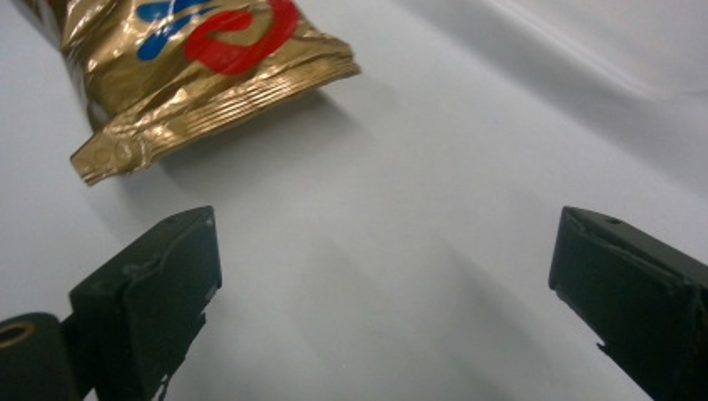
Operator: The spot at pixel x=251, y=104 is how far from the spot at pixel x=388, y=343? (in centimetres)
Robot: 9.0
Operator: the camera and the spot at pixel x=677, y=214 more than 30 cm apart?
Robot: nope
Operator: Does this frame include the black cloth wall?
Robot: nope
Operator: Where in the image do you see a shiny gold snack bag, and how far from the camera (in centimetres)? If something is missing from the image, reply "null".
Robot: x=191, y=76, 11.5 cm
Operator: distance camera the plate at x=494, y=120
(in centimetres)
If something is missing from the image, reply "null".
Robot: null
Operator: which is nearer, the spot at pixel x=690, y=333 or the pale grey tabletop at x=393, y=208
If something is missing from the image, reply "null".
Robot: spot at pixel x=690, y=333
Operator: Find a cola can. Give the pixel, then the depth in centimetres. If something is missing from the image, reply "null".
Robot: null
